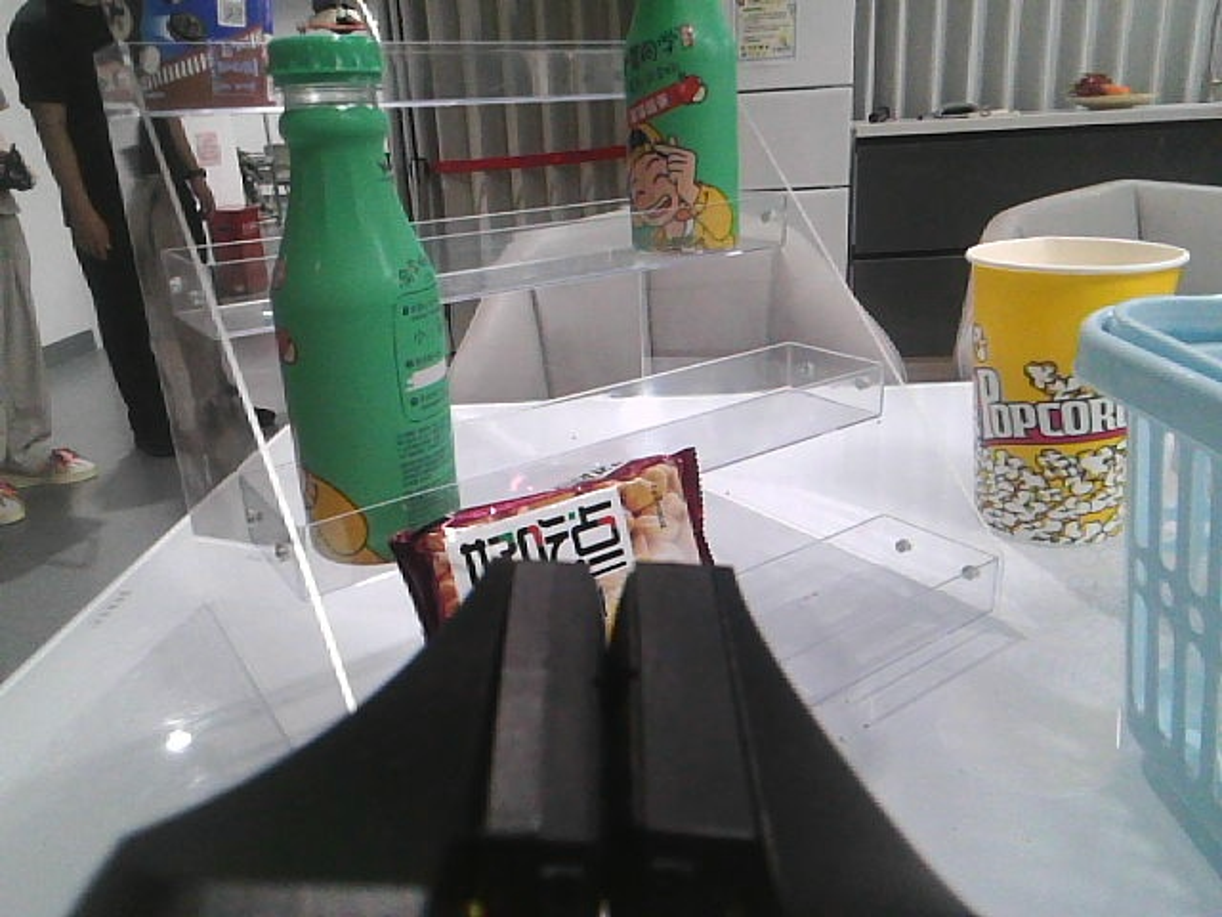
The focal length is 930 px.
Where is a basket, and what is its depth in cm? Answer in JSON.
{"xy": [1148, 352], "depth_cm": 32.0}
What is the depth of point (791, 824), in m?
0.070
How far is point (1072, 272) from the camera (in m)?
0.523
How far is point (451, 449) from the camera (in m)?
0.402
